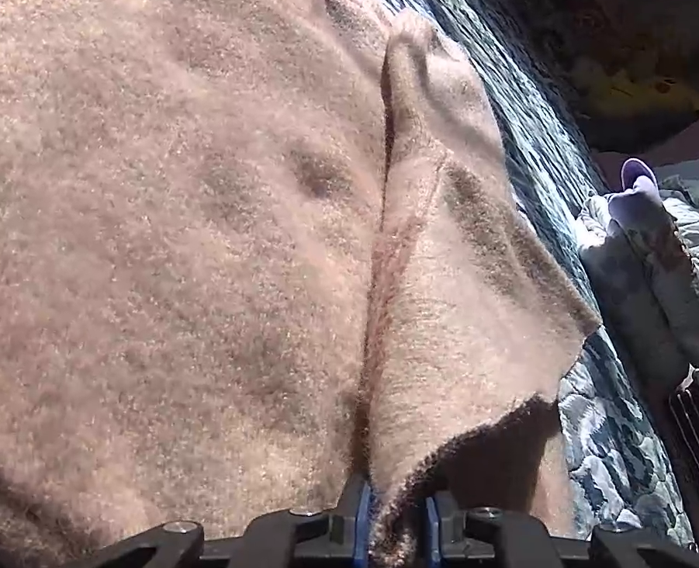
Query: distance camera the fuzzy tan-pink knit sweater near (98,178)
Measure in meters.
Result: about 0.133 meters
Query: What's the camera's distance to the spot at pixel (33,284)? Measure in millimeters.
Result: about 107 millimeters
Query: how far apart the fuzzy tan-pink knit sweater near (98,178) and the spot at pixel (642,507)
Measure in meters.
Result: about 0.419 meters
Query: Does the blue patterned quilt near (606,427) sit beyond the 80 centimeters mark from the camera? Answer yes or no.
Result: no
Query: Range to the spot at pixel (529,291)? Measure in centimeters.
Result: about 23.9 centimeters
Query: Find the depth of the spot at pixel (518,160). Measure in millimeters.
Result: about 569 millimeters
